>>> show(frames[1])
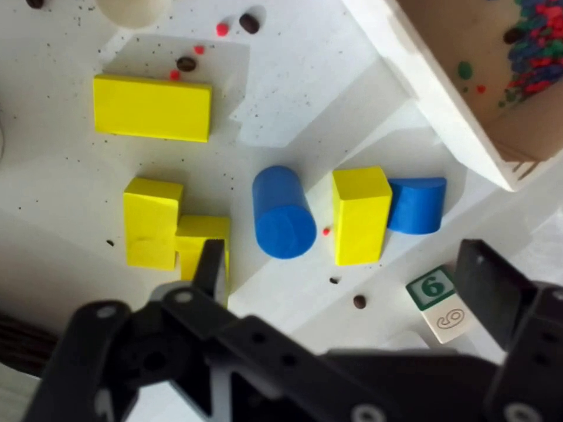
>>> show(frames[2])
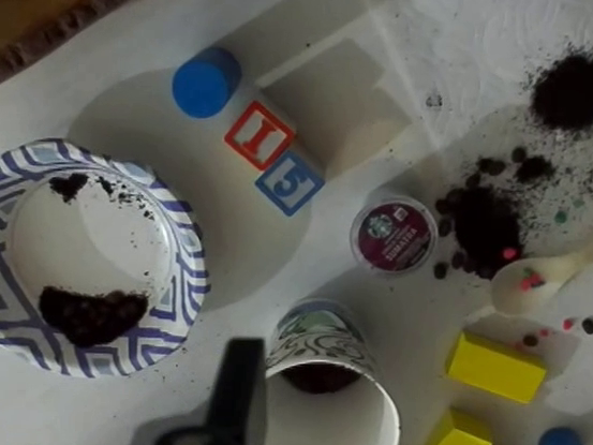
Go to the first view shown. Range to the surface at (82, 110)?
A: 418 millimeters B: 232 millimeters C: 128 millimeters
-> B
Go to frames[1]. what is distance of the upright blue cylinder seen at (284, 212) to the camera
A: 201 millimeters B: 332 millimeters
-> A
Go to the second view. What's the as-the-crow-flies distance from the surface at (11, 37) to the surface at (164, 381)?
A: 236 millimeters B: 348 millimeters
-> A
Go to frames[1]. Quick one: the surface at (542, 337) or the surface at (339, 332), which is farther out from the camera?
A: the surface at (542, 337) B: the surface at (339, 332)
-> B
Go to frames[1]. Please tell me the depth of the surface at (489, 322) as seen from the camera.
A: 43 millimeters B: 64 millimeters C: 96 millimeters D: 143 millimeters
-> D
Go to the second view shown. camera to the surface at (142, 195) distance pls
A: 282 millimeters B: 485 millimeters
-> B
